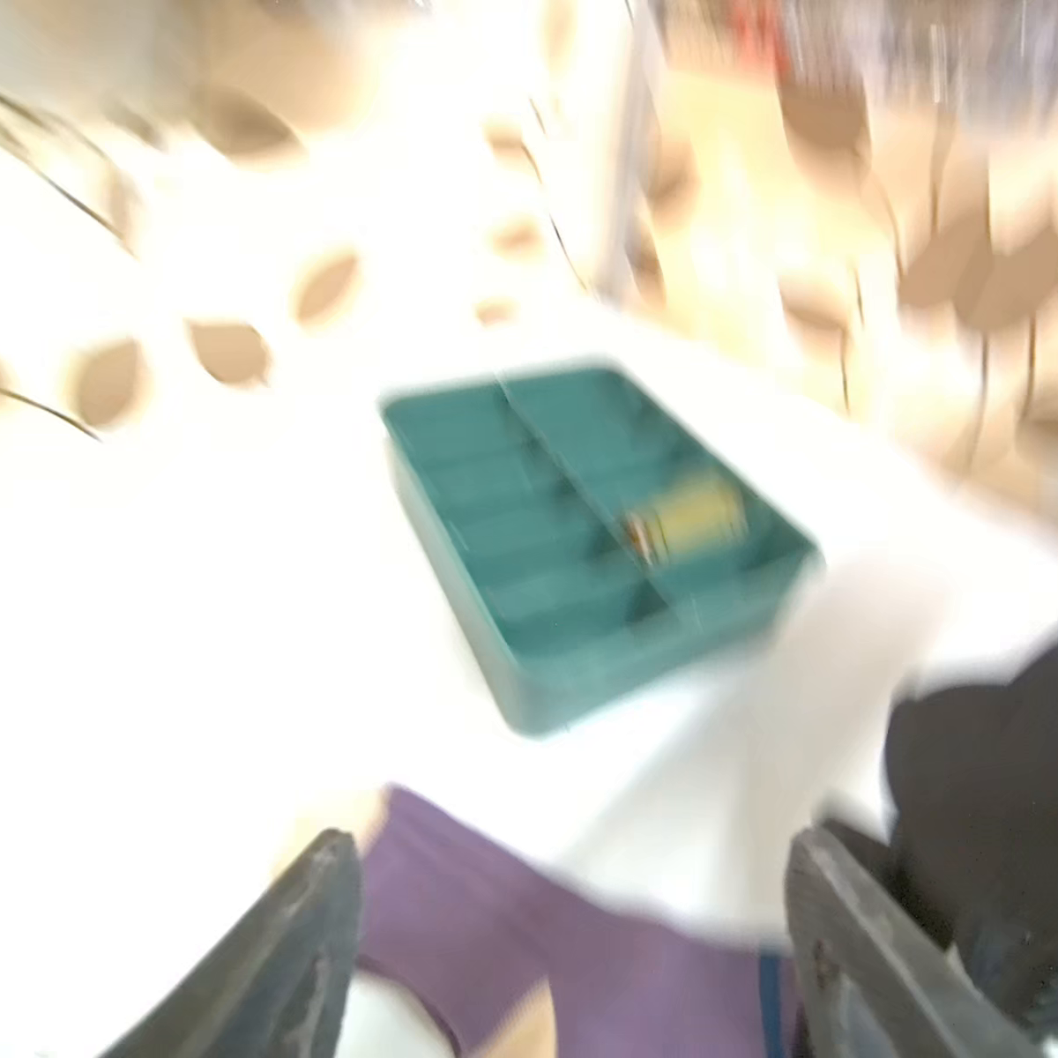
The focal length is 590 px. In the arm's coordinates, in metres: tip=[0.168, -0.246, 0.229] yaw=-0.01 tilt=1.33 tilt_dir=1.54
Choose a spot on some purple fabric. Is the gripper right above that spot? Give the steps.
Purple fabric: at (510, 924)
Going straight down, the gripper lands: below the picture
Gap right in the picture ≈ -0.008 m
Gap up in the picture ≈ 0.064 m
Picture right, in the arm's axes = (cos(yaw), sin(yaw)) = (cos(-0.01), sin(-0.01)) = (1.000, -0.010)
Picture up, in the arm's axes = (-sin(yaw), cos(yaw)) = (0.010, 1.000)
Move = gap right × picture right + gap up × picture up = -0.008 × (1.000, -0.010) + 0.064 × (0.010, 1.000) = (-0.007, 0.064) m
Goal = tip + move = (0.168, -0.246) + (-0.007, 0.064) = (0.161, -0.182) m
Length of the move = √((-0.007)² + 0.064²) = 0.064 m
Lined up (within 0.02 m)? 0.064 ≥ 0.02, so no
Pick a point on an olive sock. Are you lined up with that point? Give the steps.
Olive sock: at (694, 517)
Going straight down, the gripper lands: below the picture
Gap right in the picture ≈ 0.105 m
Gap up in the picture ≈ 0.289 m
Picture right, in the arm's axes = (cos(yaw), sin(yaw)) = (cos(-0.01), sin(-0.01)) = (1.000, -0.010)
Picture up, in the arm's axes = (-sin(yaw), cos(yaw)) = (0.010, 1.000)
Move = gap right × picture right + gap up × picture up = 0.105 × (1.000, -0.010) + 0.289 × (0.010, 1.000) = (0.108, 0.288) m
Goal = tip + move = (0.168, -0.246) + (0.108, 0.288) = (0.276, 0.042) m
Length of the move = √(0.108² + 0.288²) = 0.308 m
Lined up (within 0.02 m)? 0.308 ≥ 0.02, so no
